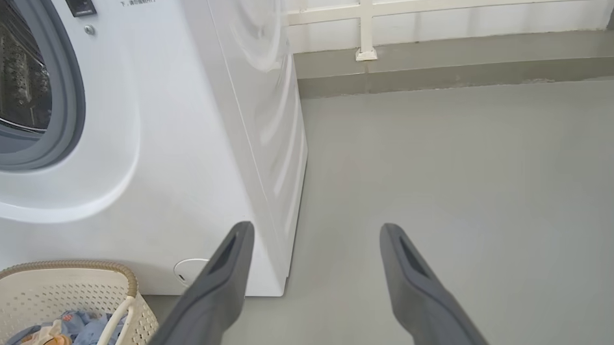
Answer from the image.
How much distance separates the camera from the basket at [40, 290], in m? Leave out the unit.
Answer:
0.506
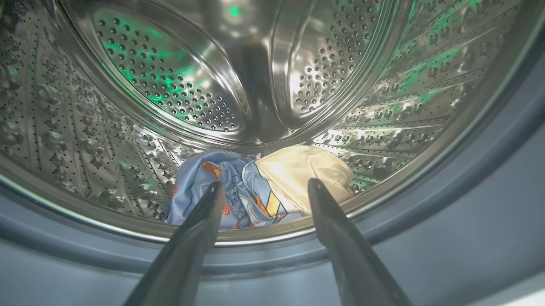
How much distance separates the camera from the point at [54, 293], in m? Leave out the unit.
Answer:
0.120
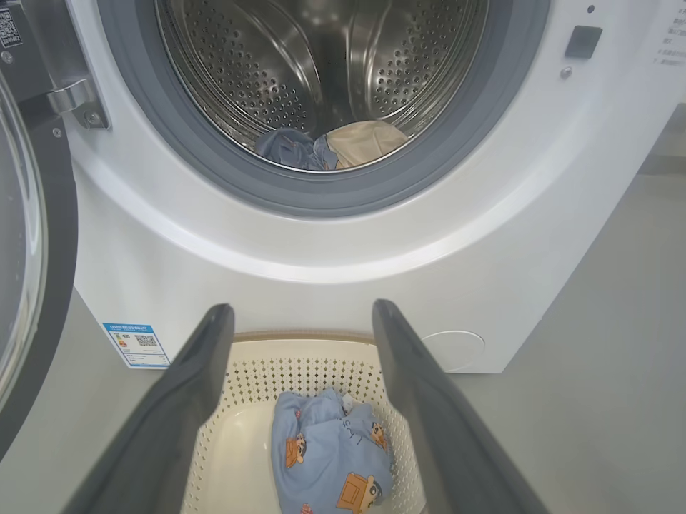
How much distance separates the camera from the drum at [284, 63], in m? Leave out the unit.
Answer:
0.557
